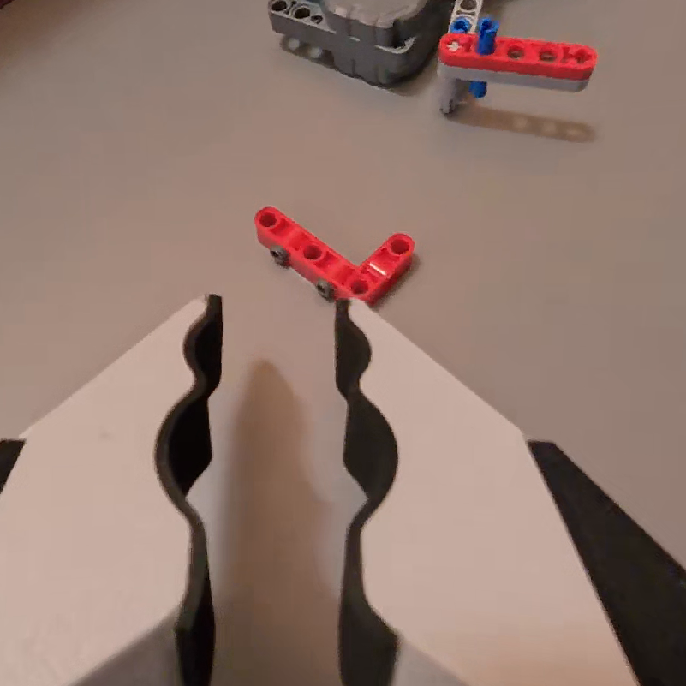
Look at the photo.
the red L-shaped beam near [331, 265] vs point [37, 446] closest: point [37, 446]
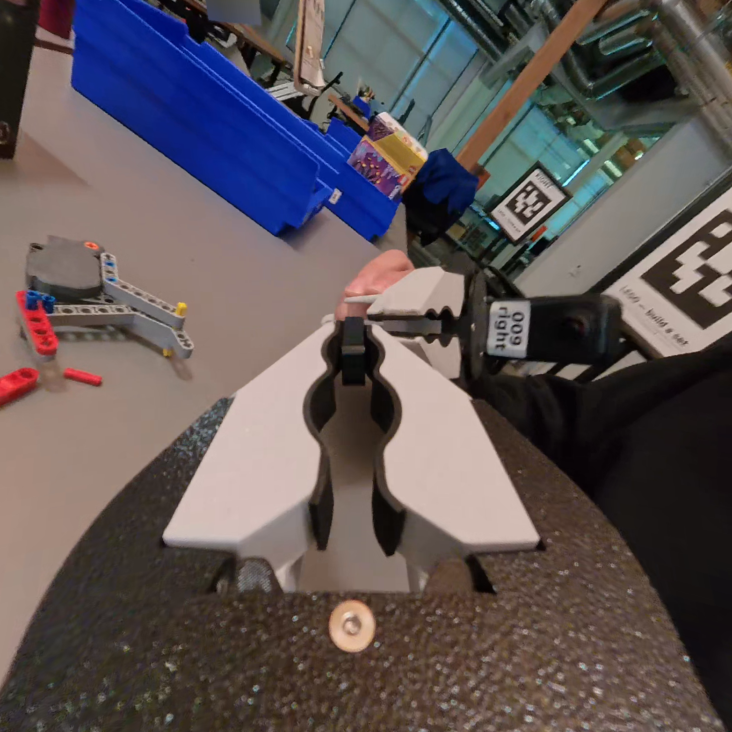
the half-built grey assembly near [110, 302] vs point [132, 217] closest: the half-built grey assembly near [110, 302]
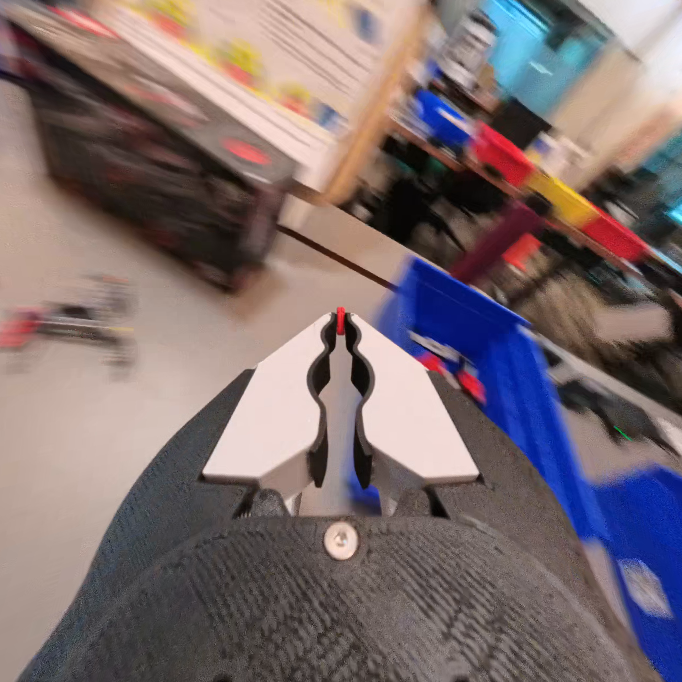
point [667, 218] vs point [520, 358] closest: point [520, 358]
